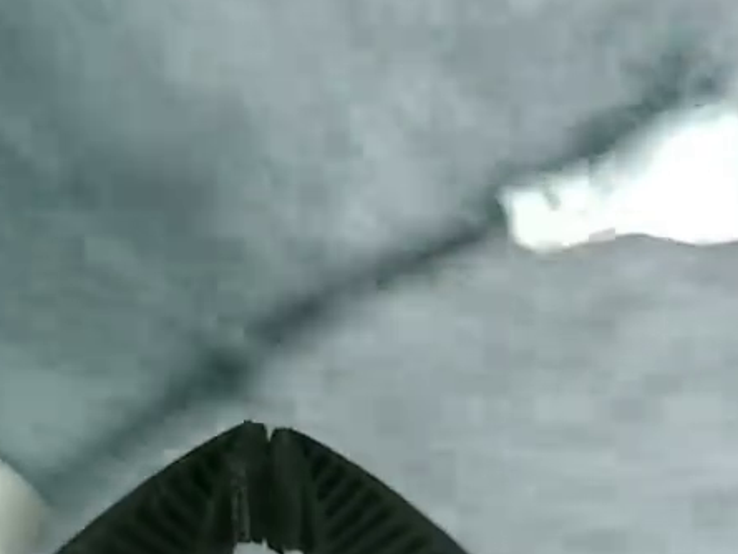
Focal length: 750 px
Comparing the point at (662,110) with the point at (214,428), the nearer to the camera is the point at (662,110).
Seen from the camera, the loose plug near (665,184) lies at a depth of 120 mm.
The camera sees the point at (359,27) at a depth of 117 mm.
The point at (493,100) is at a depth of 118 mm.
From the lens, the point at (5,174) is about 133 mm away.
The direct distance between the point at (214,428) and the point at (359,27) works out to 79 mm.
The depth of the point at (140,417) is 146 mm.
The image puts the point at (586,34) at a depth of 114 mm.
